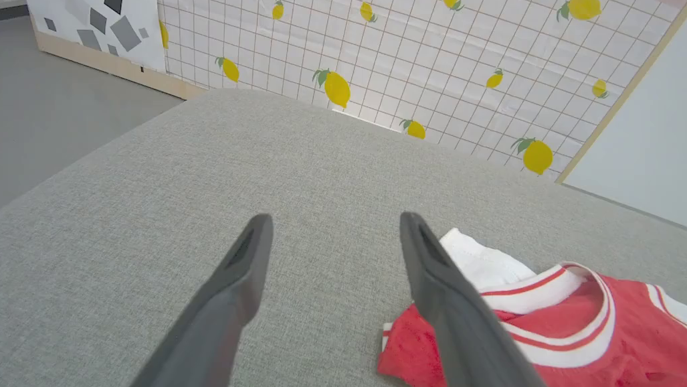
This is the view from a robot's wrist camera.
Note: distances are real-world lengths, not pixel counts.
- distance between pixel x=286, y=188 and pixel x=127, y=234: 12.9 cm
- 3D dist pixel x=308, y=197 to pixel x=439, y=19: 70.5 cm
- pixel x=127, y=234 depth value: 22.1 cm
- pixel x=286, y=188 range from camera: 29.1 cm
- pixel x=304, y=163/pixel x=334, y=242 farther from lens: pixel x=304, y=163
- nearest pick (pixel x=308, y=197, pixel x=599, y=80): pixel x=308, y=197
